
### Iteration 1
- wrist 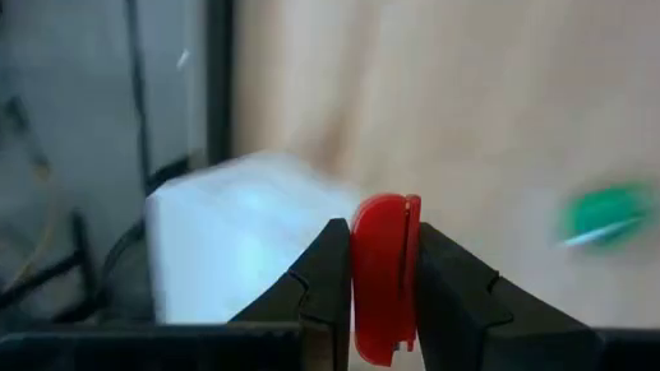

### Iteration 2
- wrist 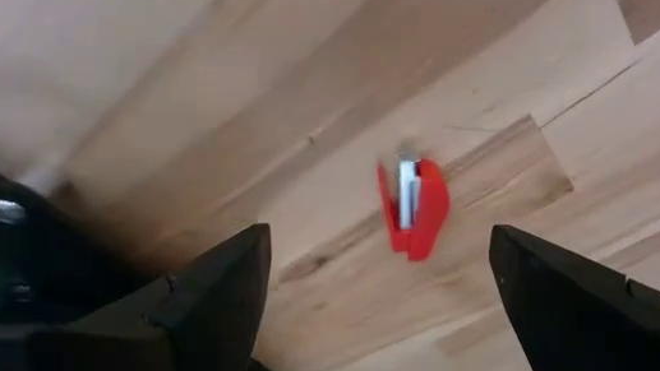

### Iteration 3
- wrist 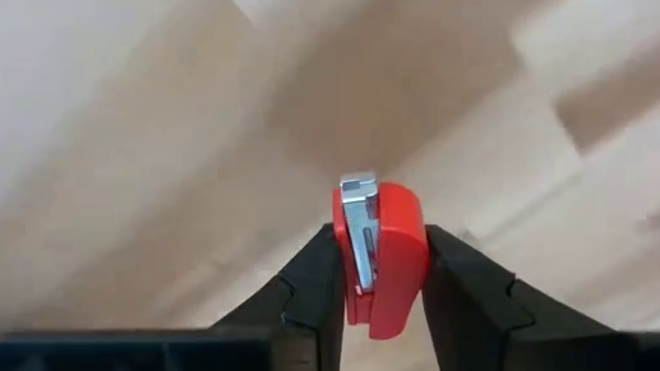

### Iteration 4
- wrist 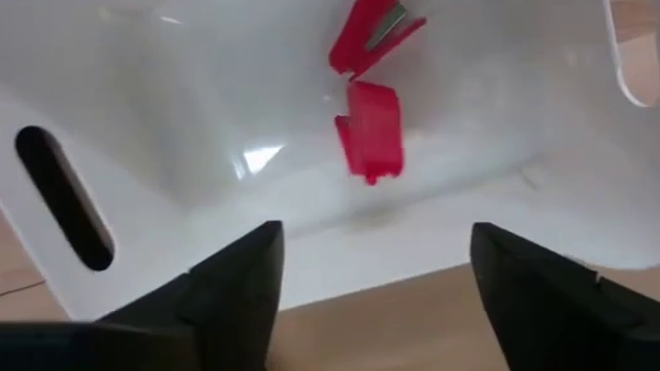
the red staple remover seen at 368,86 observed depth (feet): 0.6
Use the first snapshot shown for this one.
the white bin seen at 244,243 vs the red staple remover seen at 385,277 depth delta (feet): 0.5
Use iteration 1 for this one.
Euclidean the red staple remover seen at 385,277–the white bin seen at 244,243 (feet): 0.6
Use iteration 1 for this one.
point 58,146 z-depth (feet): 7.7
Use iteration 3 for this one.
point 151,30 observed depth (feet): 0.4
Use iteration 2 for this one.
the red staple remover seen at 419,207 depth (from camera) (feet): 0.6
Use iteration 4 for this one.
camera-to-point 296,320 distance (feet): 0.8
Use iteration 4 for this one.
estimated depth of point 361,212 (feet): 0.7
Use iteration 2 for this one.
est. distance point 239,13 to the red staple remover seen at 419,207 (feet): 0.3
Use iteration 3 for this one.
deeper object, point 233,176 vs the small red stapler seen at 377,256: point 233,176
